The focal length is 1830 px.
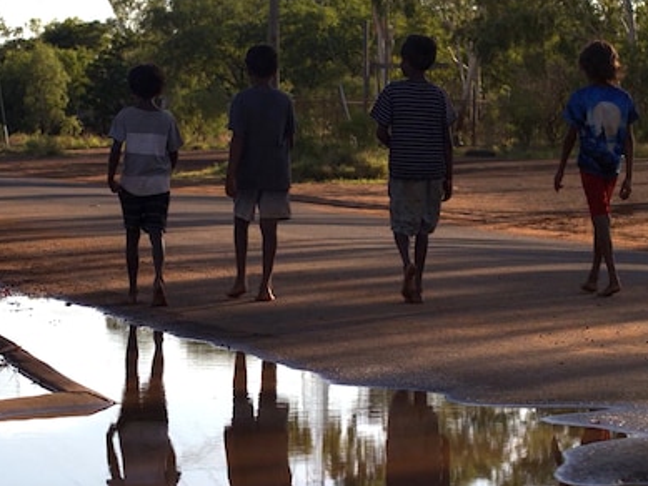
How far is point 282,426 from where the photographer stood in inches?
314

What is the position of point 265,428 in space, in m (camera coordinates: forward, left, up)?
(7.94, 0.25, -0.81)

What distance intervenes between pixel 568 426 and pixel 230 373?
2.36 metres

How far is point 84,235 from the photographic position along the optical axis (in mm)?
20993

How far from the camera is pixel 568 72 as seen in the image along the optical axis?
221 feet

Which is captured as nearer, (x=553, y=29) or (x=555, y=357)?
(x=555, y=357)

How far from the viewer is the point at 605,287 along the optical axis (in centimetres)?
1361

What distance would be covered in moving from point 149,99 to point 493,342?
142 inches

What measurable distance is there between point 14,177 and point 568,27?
82.9 ft

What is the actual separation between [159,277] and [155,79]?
55.5 inches

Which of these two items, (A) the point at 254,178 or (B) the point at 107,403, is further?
(A) the point at 254,178

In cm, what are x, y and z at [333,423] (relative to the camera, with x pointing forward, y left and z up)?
(806, -4, -80)

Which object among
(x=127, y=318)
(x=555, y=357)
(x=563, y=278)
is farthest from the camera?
(x=563, y=278)

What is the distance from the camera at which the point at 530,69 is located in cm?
7007

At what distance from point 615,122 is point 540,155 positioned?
4534 centimetres

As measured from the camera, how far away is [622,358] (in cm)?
992

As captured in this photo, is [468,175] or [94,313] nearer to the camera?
[94,313]

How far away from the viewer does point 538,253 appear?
17978 mm

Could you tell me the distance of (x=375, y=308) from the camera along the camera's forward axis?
1253cm

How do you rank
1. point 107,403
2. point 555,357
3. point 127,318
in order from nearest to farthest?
1. point 107,403
2. point 555,357
3. point 127,318

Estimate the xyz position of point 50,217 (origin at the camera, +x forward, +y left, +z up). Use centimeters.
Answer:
(2538, 381, 36)

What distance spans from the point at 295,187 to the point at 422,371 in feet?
102

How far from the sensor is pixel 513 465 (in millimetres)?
7067
